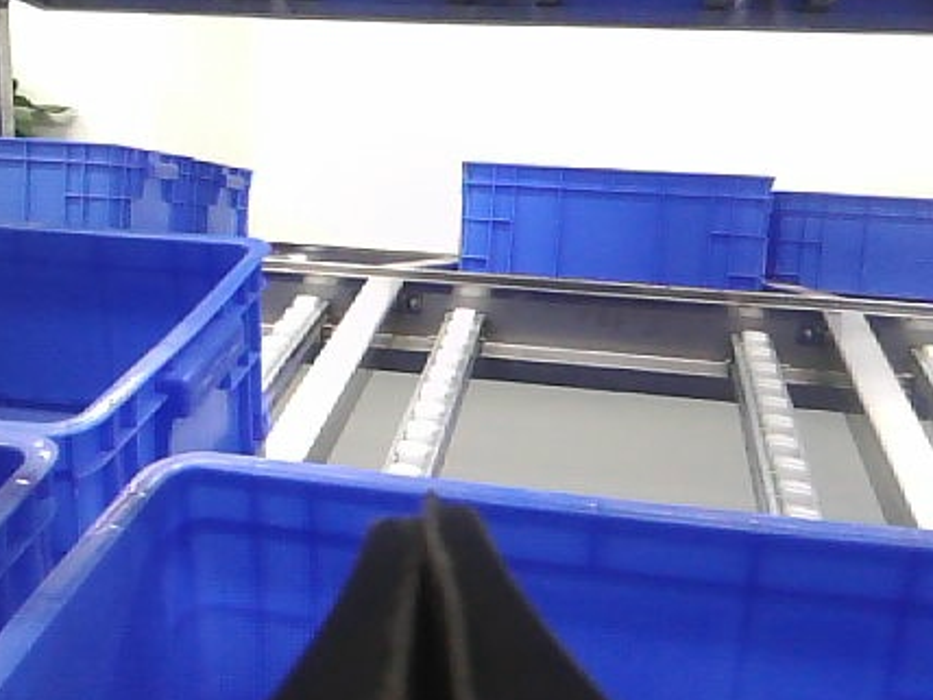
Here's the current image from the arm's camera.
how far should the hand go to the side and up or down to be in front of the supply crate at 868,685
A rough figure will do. Right by 20 cm / down by 26 cm
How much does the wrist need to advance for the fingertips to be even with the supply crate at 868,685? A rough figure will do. 30 cm
